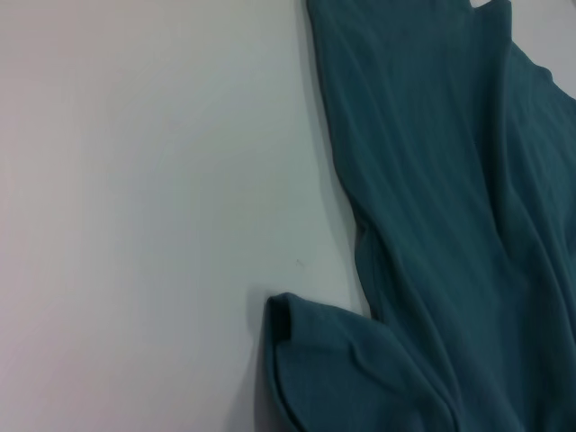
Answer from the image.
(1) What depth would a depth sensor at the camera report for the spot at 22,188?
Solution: about 17.2 centimeters
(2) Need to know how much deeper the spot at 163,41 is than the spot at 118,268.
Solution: about 6.2 centimeters
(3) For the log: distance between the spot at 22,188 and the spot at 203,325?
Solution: about 7.5 centimeters
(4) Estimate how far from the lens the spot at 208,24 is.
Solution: about 27.3 centimeters
